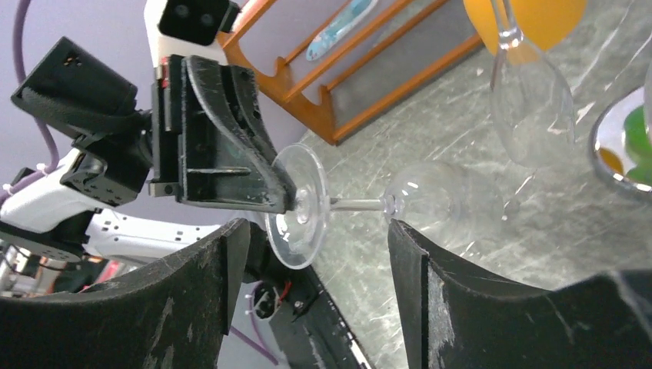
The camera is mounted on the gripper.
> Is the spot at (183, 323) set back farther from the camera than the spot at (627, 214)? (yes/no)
No
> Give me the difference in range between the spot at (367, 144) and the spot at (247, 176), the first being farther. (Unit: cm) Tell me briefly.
by 43.4 centimeters
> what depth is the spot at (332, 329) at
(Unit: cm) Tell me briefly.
It's 50.4 centimeters away.
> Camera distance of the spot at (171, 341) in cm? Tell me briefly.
Estimated at 7.7 centimeters.
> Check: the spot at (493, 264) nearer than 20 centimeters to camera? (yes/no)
No
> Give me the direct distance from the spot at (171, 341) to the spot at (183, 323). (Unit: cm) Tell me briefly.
About 0.6 centimeters apart.
